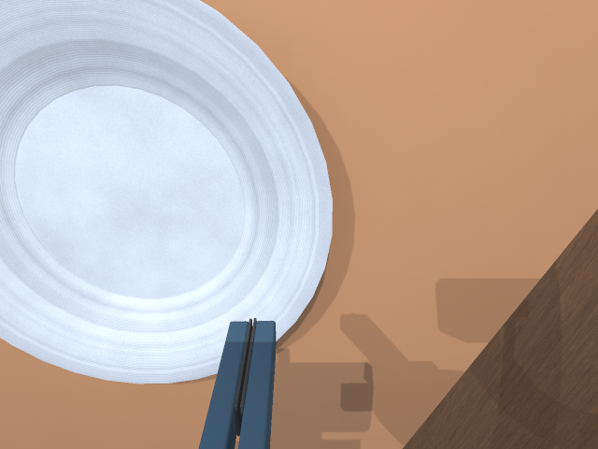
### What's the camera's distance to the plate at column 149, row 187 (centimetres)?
Roughly 17.4 cm.

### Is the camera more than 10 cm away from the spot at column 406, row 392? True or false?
True.

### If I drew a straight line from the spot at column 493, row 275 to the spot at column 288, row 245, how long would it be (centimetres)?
Roughly 11.3 cm.

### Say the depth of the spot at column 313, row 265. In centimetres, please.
Roughly 16.9 cm.

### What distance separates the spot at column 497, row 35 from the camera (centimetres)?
Roughly 15.0 cm.

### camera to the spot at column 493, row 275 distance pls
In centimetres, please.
Roughly 19.7 cm.

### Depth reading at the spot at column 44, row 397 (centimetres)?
Roughly 23.6 cm.

